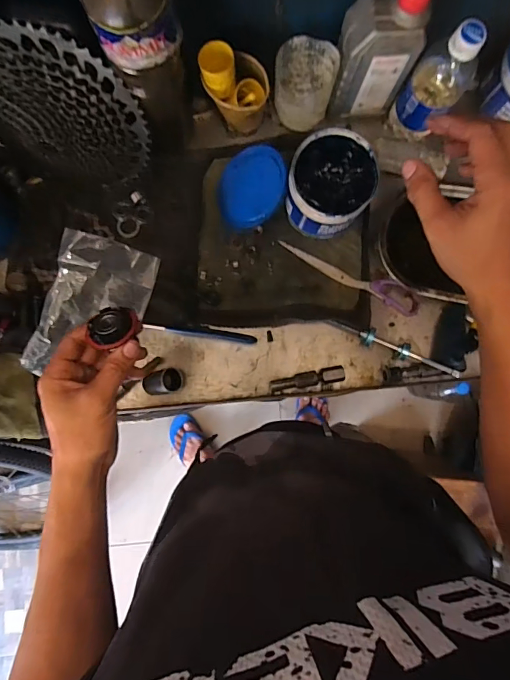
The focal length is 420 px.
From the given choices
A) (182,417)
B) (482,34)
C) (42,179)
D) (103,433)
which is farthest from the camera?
(182,417)

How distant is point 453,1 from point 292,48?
17.7 centimetres

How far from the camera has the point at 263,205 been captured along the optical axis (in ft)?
1.735

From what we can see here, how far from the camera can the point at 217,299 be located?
1.805 feet

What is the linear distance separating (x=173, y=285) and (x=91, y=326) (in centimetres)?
18.1

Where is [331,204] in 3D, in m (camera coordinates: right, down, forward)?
(0.097, -0.172, 0.535)

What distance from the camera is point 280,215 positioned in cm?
56.0

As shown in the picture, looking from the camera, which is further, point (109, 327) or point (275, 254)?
point (275, 254)

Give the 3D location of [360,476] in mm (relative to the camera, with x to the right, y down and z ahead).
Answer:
(110, 143, 444)

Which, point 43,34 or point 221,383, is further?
point 221,383

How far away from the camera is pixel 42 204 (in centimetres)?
56.0

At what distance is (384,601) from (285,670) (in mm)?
60

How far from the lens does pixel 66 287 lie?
46.9cm

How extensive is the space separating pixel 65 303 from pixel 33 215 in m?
0.168

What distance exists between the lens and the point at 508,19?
19.57 inches

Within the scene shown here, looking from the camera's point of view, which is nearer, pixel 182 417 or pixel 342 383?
pixel 342 383

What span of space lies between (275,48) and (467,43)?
0.199m

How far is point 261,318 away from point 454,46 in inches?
14.00

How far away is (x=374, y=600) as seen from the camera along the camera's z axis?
0.218 meters

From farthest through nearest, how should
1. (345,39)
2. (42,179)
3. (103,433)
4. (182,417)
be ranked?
(182,417) → (42,179) → (345,39) → (103,433)

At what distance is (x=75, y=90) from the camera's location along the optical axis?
1.416 ft

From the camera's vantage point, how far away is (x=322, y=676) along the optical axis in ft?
0.604

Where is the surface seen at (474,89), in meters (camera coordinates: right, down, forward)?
(0.298, -0.339, 0.573)
